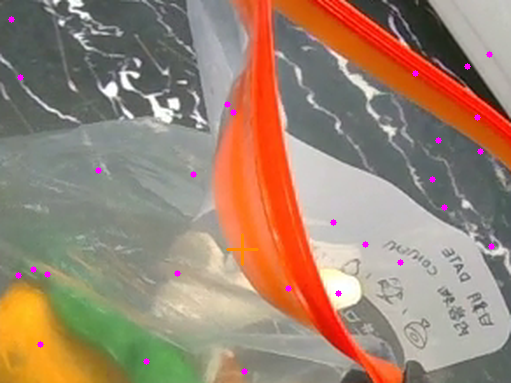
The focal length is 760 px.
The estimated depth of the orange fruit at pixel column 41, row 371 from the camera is 0.337 m.
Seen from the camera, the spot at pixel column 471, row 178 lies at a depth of 0.490 m.
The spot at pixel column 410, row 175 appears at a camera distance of 0.478 m.
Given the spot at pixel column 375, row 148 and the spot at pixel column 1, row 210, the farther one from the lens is the spot at pixel column 375, row 148.
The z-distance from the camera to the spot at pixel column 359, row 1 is 0.519 m.
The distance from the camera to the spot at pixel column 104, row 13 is 0.457 m.
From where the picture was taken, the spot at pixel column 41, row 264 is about 0.384 m away.
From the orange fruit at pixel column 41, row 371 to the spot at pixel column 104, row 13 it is 0.213 m.
